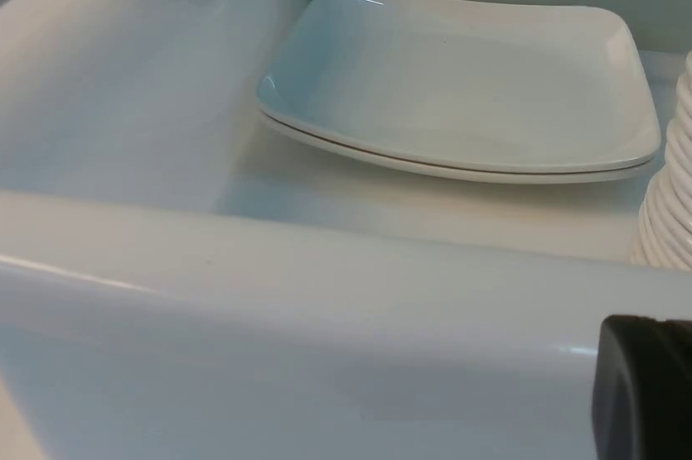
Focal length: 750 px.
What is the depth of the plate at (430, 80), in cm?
44.9
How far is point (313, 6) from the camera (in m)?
0.529
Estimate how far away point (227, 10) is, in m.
0.394
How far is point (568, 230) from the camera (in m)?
0.382
